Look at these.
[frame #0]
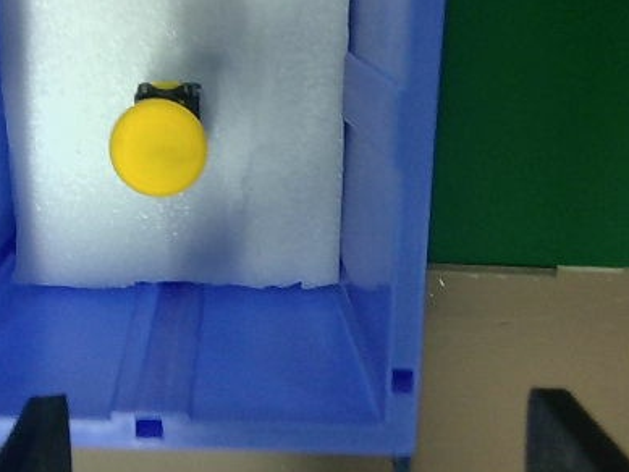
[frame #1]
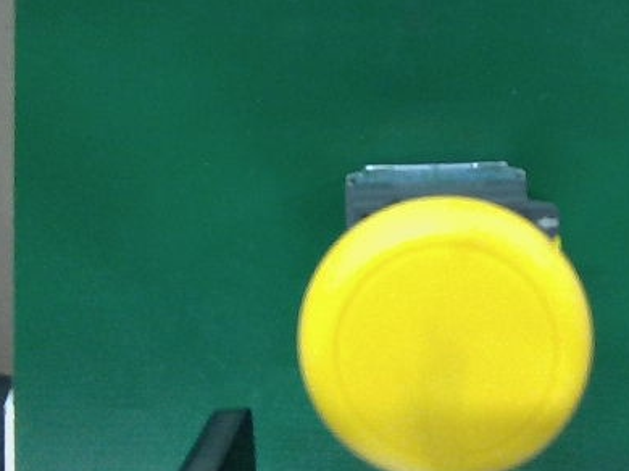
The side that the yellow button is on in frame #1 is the right.
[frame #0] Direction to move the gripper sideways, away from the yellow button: right.
